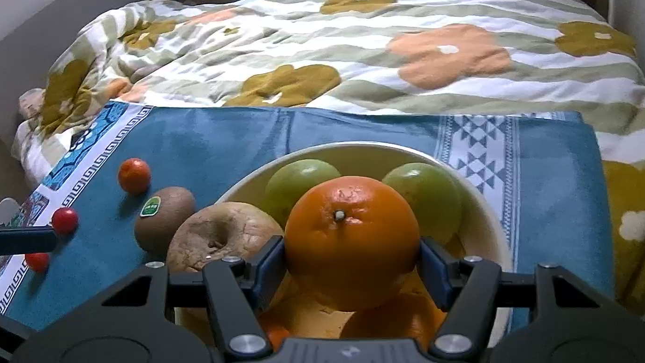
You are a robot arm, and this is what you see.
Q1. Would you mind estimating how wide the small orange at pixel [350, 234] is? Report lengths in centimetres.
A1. 4.9 centimetres

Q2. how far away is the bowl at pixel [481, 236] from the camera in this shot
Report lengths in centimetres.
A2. 19.2 centimetres

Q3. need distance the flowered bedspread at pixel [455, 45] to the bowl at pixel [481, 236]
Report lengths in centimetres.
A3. 66.1 centimetres

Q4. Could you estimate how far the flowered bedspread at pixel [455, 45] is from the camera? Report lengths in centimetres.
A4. 75.4 centimetres

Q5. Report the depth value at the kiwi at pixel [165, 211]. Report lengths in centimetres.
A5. 24.3 centimetres

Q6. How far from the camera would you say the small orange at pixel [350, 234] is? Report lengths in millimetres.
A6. 117 millimetres

